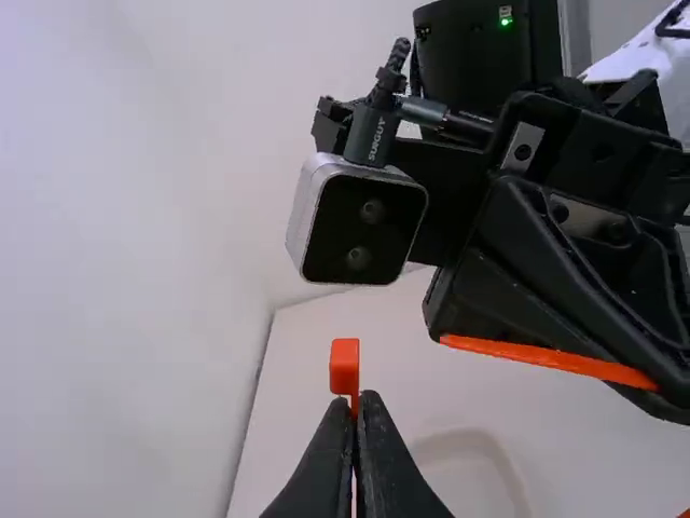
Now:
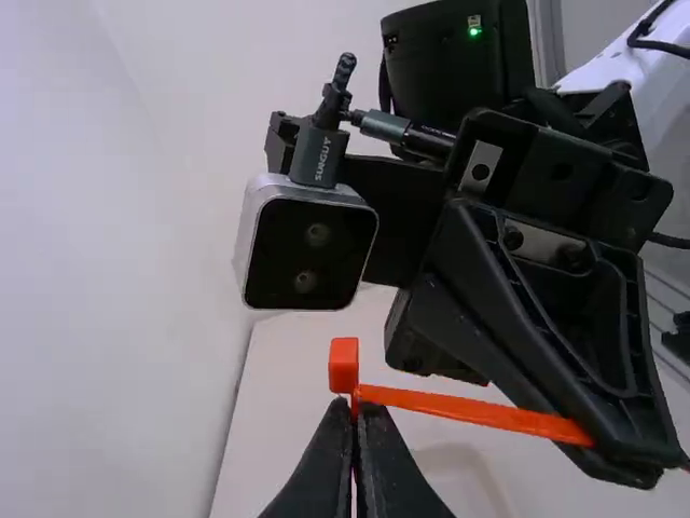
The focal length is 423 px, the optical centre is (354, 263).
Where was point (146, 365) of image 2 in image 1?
[172, 349]
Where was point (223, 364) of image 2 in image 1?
[244, 352]
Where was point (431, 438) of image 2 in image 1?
[446, 422]
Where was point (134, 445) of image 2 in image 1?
[162, 424]
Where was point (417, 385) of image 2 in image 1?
[434, 374]
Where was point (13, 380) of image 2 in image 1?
[55, 358]
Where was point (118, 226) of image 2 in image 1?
[146, 216]
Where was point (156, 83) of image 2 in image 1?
[182, 79]
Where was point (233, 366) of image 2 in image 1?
[254, 354]
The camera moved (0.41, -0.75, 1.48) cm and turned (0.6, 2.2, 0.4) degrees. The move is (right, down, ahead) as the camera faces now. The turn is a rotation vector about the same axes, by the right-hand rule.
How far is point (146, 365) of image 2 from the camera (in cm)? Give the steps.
Match in image 1: (172, 349)
Lens distortion: small
Corrected for the turn = (172, 349) rotated by (-0.6, -2.2, -0.4) degrees = (153, 357)
Parallax in y = 357 - 365 = -8 px, too small to triangulate
Depth by eye ~ 59.9 cm
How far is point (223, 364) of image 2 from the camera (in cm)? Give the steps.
Match in image 1: (244, 352)
Lens distortion: small
Corrected for the turn = (244, 352) rotated by (-0.6, -2.2, -0.4) degrees = (227, 358)
Parallax in y = 358 - 364 = -6 px, too small to triangulate
Depth by eye ~ 84.0 cm
